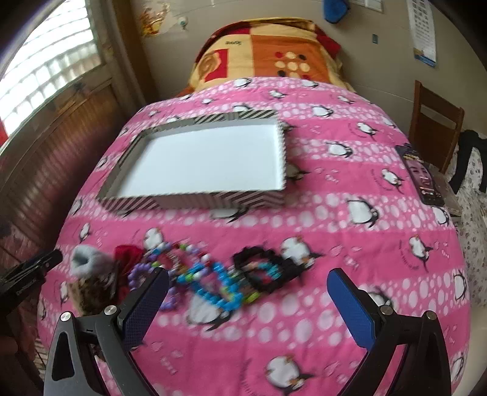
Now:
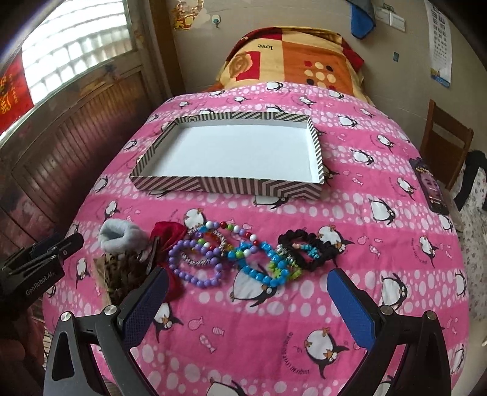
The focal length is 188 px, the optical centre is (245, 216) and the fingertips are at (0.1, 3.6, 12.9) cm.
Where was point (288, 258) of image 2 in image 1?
[242, 280]
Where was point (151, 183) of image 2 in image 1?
[114, 204]
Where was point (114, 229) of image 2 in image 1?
[81, 255]
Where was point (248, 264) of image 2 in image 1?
[203, 287]
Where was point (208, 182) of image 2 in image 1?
[162, 200]
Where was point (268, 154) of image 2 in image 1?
[230, 159]
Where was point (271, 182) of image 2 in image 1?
[223, 194]
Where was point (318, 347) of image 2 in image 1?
[281, 373]
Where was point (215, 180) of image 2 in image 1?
[168, 197]
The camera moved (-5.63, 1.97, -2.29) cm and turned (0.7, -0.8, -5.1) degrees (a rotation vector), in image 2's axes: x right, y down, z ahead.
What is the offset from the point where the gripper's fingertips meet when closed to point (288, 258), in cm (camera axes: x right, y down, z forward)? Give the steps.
Same point in image 1: (242, 280)
Lens distortion: small
With the camera's turn undone = (242, 280) rotated by (-0.7, 0.8, 5.1) degrees = (239, 282)
Parallax in x = 239 − 288 = -49 px
Pixels from centre = 239 − 245 = -6 px
Depth = (focal length × move right − pixels from centre × move ahead) / parallax = (188 × (-5.63) − (-6) × (-2.29)) / (-49) = (-1058.44 − 13.74) / (-49) = -1072.18 / (-49) = 21.9 cm
Right of the camera ≈ 5.2 cm
Down from the camera ≈ 5.1 cm
Offset = (right, down, depth) − fingertips = (5.2, 5.1, 21.9) − (0.1, 3.6, 12.9) = (5.1, 1.5, 9.0) cm
Is that point where the fingertips would close? no
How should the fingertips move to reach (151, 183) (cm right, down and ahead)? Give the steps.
Same point in image 1: (114, 204)
Lens distortion: too large to triangulate
Depth ≈ 29.5 cm
Right of the camera ≈ -16.3 cm
Down from the camera ≈ -5.7 cm
Offset = (right, down, depth) − fingertips = (-16.3, -5.7, 29.5) − (0.1, 3.6, 12.9) = (-16.4, -9.3, 16.6) cm
Is that point where the fingertips would close? no
